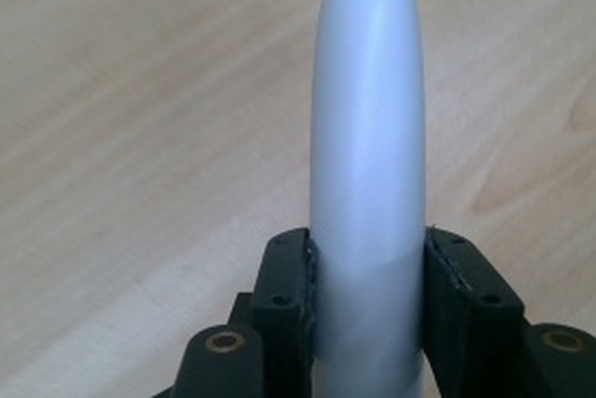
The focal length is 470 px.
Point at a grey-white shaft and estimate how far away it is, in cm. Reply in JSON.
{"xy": [369, 80], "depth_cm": 8.9}
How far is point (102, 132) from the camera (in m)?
0.19
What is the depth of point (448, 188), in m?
0.19
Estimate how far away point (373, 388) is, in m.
0.09
